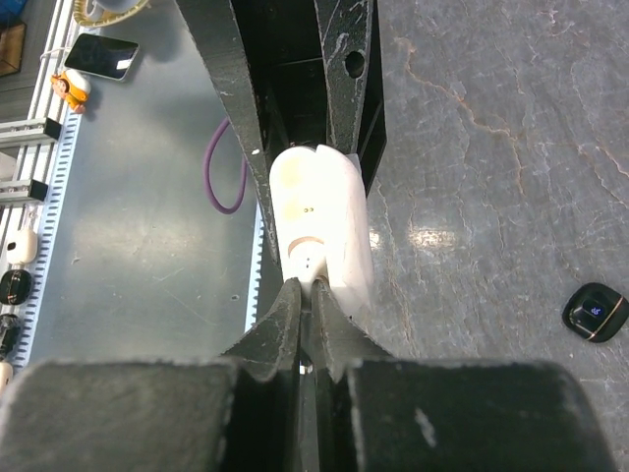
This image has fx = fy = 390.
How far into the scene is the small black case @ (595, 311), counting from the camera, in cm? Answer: 35.3 centimeters
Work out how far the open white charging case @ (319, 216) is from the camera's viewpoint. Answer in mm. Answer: 143 millimeters
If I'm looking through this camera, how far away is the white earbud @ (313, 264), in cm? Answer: 14.6 centimeters
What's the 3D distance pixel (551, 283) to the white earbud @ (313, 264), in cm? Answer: 34.6 centimeters
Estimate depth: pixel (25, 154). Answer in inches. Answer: 25.7 inches
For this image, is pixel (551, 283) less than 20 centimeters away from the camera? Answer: nope
